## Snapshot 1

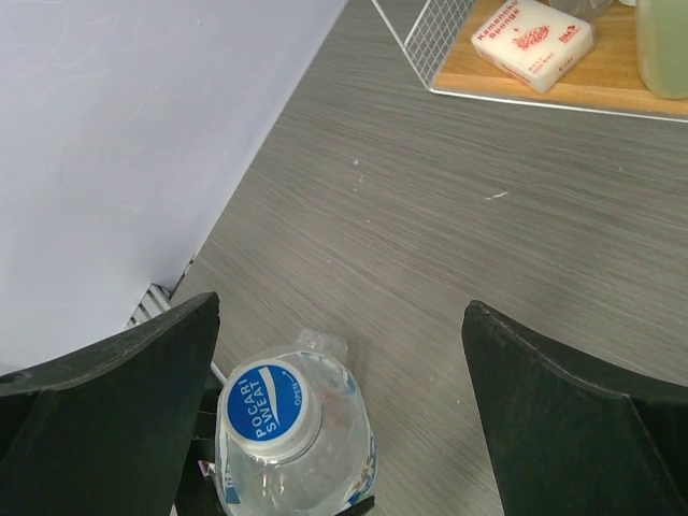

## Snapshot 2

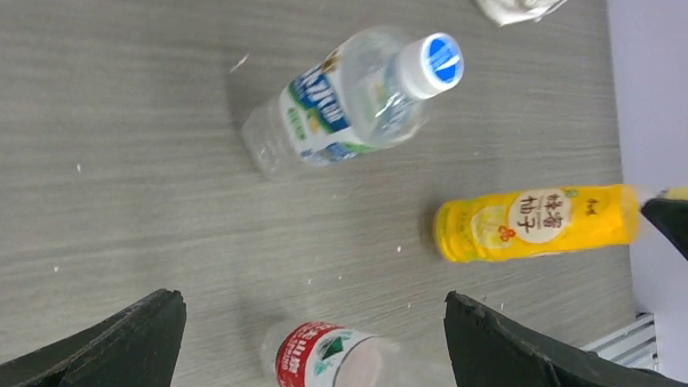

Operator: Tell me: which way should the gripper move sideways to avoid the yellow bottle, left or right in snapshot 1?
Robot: Left.
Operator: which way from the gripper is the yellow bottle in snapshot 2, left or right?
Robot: Right.
